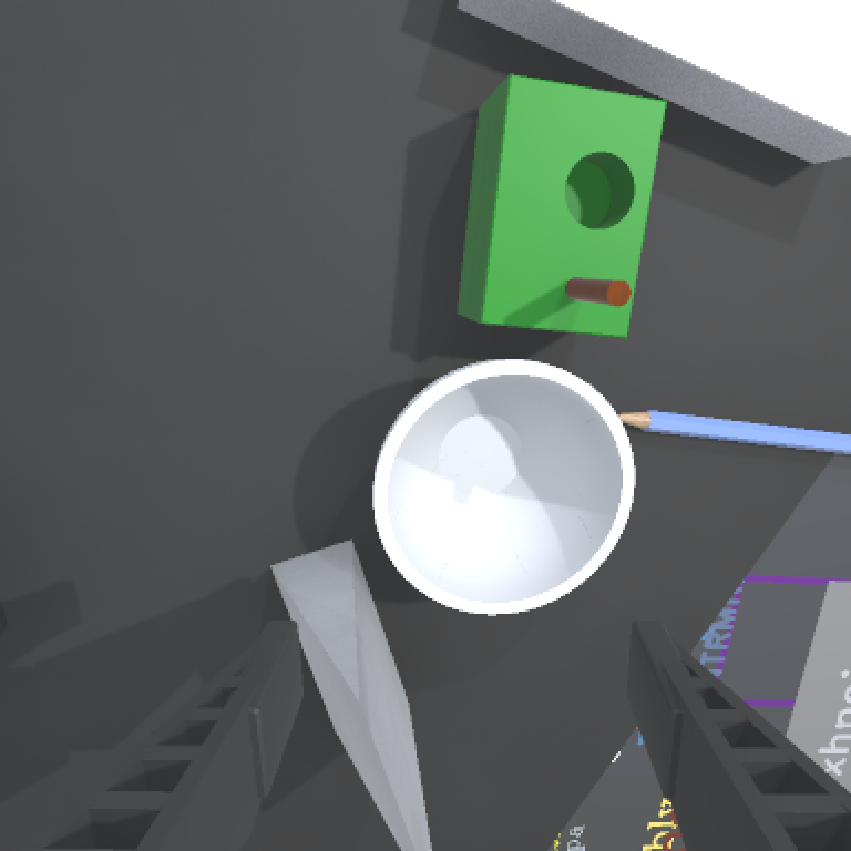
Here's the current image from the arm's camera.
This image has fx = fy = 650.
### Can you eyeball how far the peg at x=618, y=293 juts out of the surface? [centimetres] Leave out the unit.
3.3

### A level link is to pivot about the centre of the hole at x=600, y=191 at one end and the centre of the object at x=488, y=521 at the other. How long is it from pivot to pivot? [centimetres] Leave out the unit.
9.8

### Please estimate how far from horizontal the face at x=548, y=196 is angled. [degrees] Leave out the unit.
0

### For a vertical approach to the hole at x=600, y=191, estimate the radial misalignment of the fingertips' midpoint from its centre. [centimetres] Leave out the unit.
10.9

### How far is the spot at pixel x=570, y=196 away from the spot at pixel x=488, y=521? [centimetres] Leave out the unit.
12.2

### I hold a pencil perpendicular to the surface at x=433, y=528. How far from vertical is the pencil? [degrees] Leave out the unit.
56

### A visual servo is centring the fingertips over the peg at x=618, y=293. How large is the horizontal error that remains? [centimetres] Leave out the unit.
8.2

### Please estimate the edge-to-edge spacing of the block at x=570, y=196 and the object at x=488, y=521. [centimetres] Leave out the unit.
1.0

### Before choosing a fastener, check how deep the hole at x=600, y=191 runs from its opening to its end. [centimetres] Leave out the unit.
1.8

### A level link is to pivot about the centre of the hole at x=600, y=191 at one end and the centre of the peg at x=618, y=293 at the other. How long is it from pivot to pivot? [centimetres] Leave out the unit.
2.9

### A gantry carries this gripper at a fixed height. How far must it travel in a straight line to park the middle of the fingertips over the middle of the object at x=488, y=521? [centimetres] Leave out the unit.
3.2

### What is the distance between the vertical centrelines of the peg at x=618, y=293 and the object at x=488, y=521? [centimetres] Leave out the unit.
6.9

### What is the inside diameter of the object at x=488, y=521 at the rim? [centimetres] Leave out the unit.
7.9

